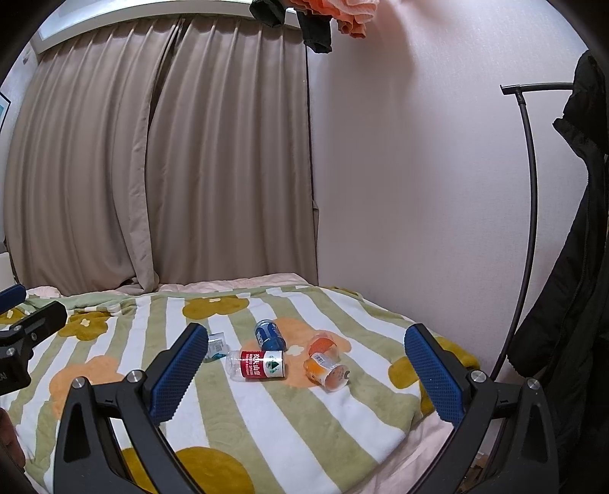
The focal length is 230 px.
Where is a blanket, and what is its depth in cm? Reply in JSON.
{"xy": [324, 418], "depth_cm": 32.8}
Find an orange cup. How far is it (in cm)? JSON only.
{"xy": [328, 371], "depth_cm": 38.7}
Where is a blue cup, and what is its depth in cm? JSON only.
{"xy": [269, 334], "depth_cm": 55.4}
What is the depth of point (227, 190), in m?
1.208
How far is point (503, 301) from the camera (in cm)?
48.3
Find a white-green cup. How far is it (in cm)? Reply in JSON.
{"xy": [216, 344], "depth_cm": 51.6}
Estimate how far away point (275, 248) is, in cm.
137.3
